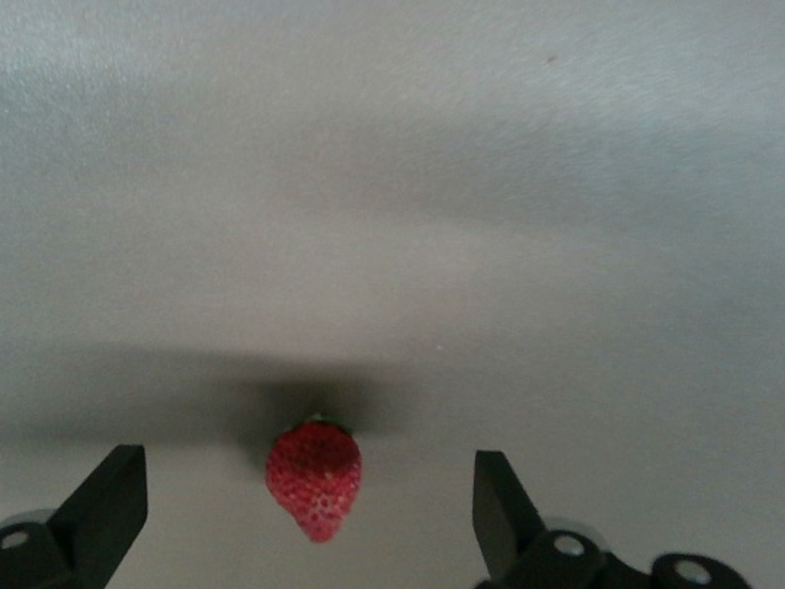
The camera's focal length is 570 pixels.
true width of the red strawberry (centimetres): 3.0
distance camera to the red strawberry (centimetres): 17.2
